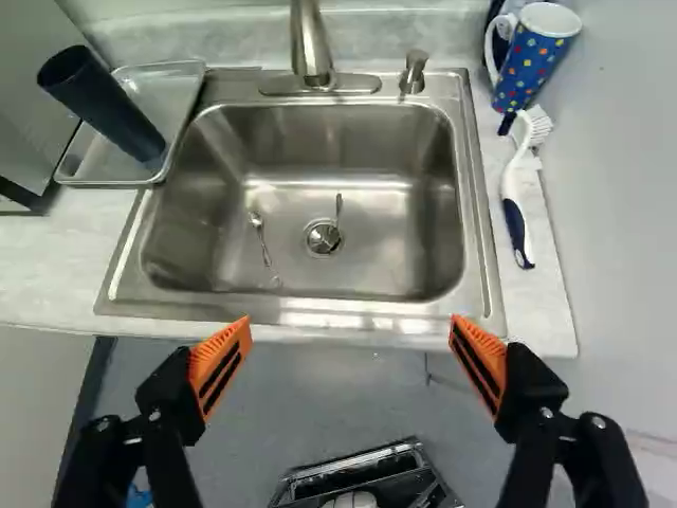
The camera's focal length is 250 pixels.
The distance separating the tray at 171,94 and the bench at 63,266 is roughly 41.0 centimeters.
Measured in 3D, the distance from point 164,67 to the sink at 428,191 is 65.9 centimeters.
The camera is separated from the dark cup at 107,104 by 38.4 centimeters.
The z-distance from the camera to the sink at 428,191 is 57.9 centimeters.
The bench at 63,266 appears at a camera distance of 42.7 centimeters.
